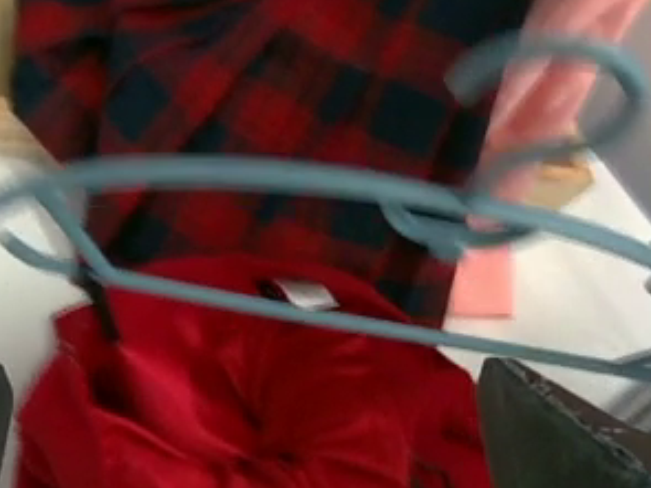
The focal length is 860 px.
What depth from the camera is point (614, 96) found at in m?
0.99

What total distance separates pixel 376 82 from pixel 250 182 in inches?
4.08

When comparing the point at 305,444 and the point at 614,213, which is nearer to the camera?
the point at 305,444

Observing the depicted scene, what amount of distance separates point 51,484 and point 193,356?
0.11 metres

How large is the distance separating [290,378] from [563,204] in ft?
1.40

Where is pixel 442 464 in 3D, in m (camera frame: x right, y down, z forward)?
(0.076, 0.146, 0.576)

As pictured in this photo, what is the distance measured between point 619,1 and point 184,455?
0.36 metres

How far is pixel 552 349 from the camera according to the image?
0.76 m

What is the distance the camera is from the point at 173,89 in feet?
1.81

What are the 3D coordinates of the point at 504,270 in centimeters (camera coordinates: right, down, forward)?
(15.4, 2.4, 76.6)

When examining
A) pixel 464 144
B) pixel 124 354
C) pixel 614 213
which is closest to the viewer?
pixel 124 354

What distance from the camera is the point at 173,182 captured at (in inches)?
22.97

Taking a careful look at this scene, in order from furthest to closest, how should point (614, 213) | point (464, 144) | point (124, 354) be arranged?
point (614, 213)
point (464, 144)
point (124, 354)

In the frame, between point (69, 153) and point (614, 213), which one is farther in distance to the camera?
point (614, 213)

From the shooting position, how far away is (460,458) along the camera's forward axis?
1.910 feet

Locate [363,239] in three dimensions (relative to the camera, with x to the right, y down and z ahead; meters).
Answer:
(0.025, -0.003, 0.599)

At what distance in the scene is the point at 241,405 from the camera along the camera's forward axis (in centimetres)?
53.8

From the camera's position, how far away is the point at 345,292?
0.55m

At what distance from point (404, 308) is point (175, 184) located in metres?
0.18

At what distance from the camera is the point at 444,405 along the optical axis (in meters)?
0.57

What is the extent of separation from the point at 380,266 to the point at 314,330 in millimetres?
82

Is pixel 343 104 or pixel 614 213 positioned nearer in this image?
pixel 343 104

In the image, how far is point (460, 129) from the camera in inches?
22.19
